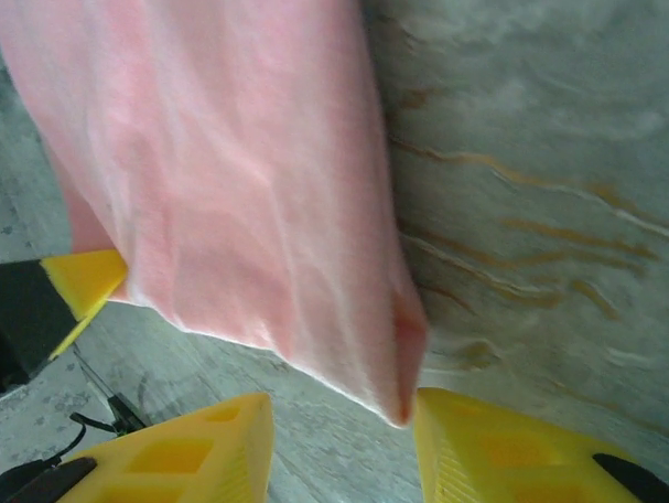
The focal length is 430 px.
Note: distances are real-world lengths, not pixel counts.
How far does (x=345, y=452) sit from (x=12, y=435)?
0.723 meters

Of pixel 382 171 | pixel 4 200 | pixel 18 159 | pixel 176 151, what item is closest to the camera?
pixel 382 171

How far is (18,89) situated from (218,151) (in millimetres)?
180

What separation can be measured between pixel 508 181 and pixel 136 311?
10.78 inches

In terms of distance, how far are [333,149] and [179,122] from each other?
6.1 centimetres

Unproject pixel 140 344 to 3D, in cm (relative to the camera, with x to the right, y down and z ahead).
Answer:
(-14.2, 6.8, 31.5)

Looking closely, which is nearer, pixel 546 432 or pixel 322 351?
pixel 546 432

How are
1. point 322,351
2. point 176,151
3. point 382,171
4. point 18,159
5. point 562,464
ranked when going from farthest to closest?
point 18,159
point 176,151
point 322,351
point 382,171
point 562,464

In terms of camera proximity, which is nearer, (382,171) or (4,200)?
(382,171)

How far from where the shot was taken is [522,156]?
67 millimetres

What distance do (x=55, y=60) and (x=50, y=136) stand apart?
57 mm

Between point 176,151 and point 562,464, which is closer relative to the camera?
point 562,464

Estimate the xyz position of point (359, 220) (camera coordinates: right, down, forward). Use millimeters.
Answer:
(5, -6, 86)

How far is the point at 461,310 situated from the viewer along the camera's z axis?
8.7cm

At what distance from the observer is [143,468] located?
68mm

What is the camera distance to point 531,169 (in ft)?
0.218

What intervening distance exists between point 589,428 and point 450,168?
5.3 cm

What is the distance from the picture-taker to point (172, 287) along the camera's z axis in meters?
0.163

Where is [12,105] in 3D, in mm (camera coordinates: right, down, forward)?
(-250, -113, 332)

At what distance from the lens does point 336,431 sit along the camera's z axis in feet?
0.476

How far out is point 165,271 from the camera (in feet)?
0.542

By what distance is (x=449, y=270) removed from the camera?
86 mm

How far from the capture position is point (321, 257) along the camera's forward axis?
96 mm
